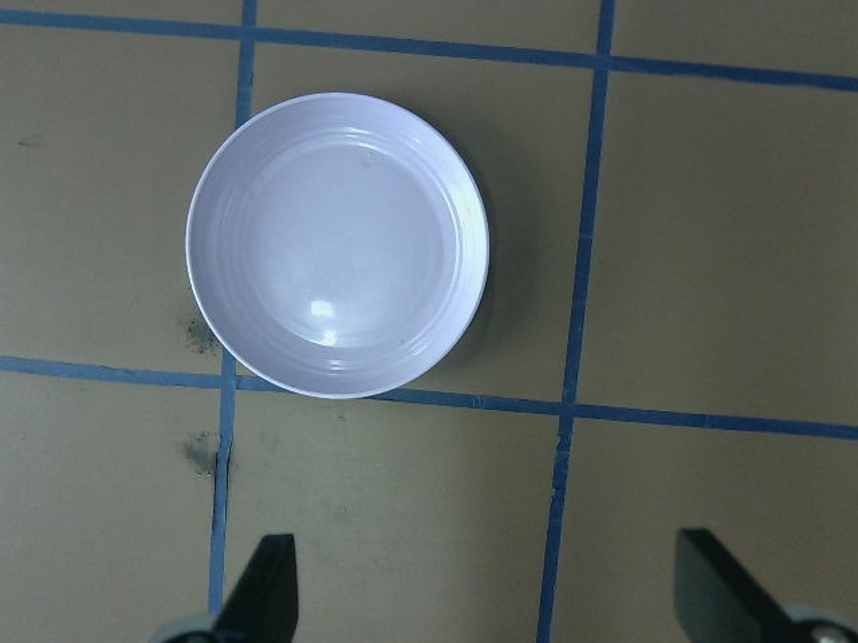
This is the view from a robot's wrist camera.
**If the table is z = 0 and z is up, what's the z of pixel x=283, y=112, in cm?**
2.6

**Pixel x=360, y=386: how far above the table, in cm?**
2.2

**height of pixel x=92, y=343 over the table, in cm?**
0.0

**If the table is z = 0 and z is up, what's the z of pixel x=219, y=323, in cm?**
2.3

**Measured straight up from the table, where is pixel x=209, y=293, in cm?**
2.3

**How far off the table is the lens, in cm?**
43.3

